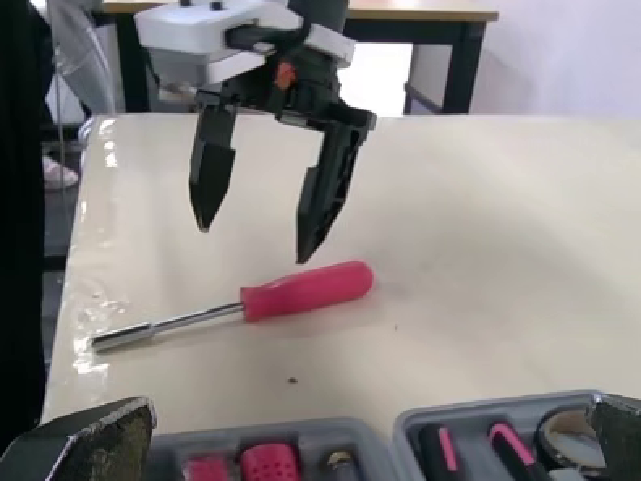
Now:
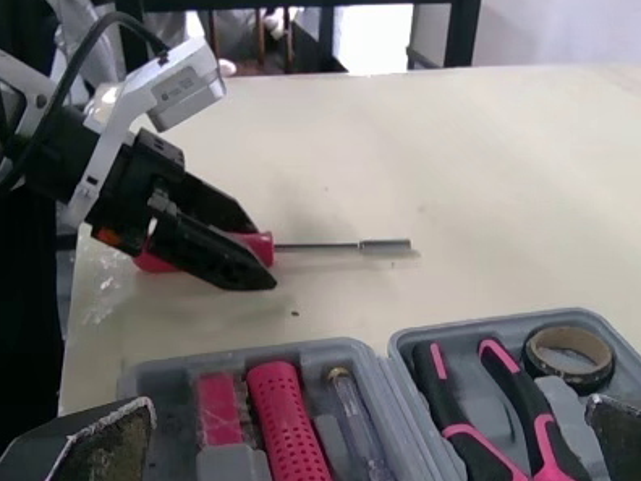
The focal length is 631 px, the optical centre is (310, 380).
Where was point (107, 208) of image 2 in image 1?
moved
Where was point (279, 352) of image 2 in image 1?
[275, 432]
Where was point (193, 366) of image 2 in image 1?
[181, 446]
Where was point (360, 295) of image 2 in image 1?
[361, 362]
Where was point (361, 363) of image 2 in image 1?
[365, 448]
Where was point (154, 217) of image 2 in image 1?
moved
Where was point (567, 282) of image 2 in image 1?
[578, 355]
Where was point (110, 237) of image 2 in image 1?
moved
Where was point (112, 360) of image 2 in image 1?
hidden
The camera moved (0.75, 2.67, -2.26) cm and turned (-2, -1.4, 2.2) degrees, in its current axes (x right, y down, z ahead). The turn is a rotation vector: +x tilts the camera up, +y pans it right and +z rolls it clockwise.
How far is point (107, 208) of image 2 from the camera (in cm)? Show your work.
In image 1: it moved, so can't triangulate
Depth ≈ 33.5 cm
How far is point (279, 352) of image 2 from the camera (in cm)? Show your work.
In image 1: (275, 432)
Lens distortion: small
Without the rotation = (275, 432) rotated by (2, 1.4, -2.2) degrees = (292, 411)
Parallax in y = 411 - 352 = 59 px
Pixels from centre = 411 - 380 = 31 px
Depth = (focal length · move down - pixels from centre · move ahead) / parallax = (631 · 2.67 - 31 · (-2.26)) / 59 = (1684.77 - (-70.06)) / 59 = 1754.83 / 59 = 29.7 cm
